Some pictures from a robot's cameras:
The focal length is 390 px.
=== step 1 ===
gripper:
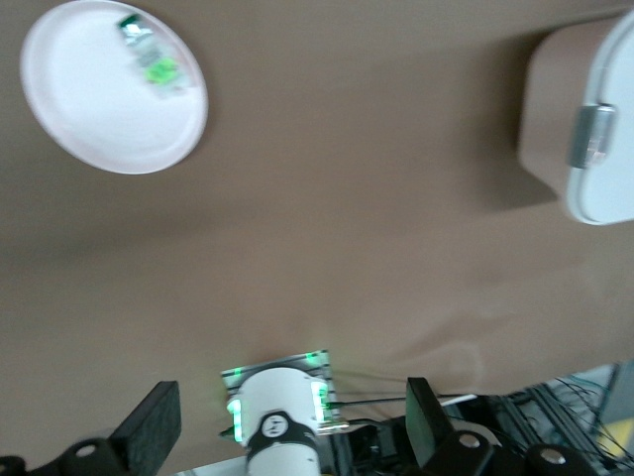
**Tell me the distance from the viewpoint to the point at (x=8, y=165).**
Somewhere near 46.3 cm.

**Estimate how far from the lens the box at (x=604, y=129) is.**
It's roughly 39.6 cm from the lens.

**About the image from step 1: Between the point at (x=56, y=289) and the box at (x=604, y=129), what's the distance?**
It's about 72.4 cm.

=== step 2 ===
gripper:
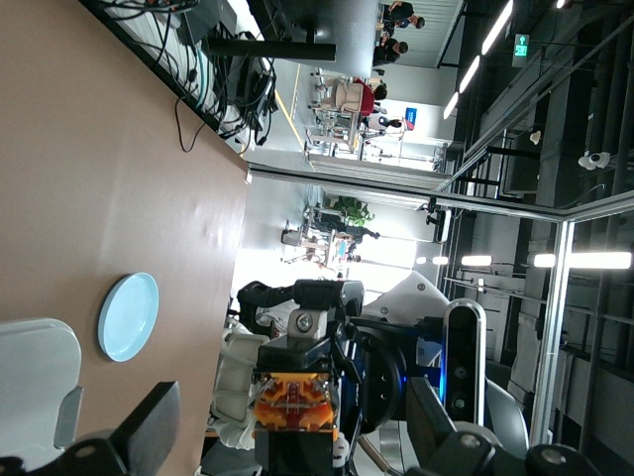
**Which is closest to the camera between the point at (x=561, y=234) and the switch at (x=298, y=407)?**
The switch at (x=298, y=407) is closer to the camera.

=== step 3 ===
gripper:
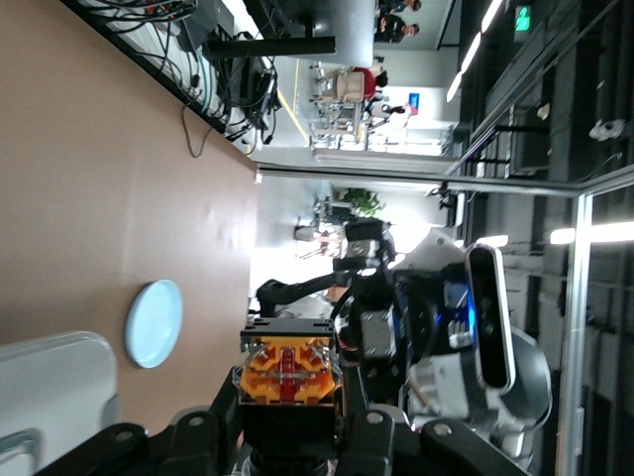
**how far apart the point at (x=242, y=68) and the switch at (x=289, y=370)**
approx 111.2 cm

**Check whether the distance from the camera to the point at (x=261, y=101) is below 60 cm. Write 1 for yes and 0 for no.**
0

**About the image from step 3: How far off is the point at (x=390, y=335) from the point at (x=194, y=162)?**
Close to 82.6 cm.

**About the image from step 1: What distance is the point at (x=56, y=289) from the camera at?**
Estimated at 55.6 cm.

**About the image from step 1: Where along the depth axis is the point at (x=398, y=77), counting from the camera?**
Depth: 48.7 cm.

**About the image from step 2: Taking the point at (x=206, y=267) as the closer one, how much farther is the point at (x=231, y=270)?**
Roughly 23.8 cm farther from the camera.

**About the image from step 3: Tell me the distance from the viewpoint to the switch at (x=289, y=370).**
Estimated at 14.0 cm.

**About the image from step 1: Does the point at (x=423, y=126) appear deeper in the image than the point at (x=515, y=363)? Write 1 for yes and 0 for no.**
0

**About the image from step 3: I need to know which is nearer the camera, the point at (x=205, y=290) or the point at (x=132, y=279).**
The closer one is the point at (x=132, y=279).

